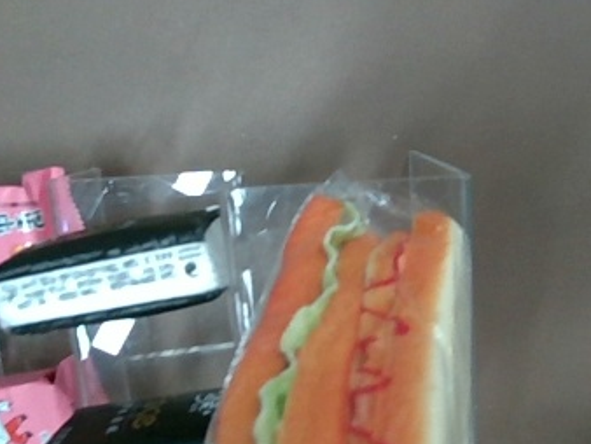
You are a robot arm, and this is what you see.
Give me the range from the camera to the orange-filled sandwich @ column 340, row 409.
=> Around 13.6 centimeters.
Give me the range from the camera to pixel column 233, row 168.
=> Around 36.5 centimeters.
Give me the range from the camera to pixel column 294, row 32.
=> Around 35.1 centimeters.
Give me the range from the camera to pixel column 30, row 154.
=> Around 37.3 centimeters.
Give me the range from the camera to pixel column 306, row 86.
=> Around 35.5 centimeters.
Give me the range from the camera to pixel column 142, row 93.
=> Around 36.3 centimeters.
